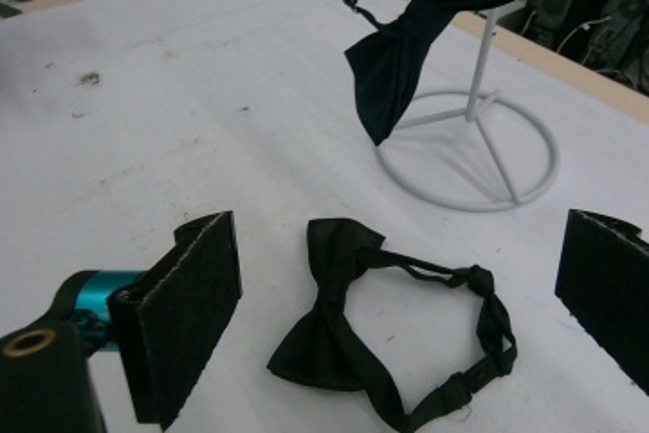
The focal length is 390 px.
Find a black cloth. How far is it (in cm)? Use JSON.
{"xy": [323, 358], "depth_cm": 18.4}
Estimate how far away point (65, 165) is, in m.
0.284
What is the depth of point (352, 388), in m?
0.180
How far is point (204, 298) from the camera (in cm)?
8.1
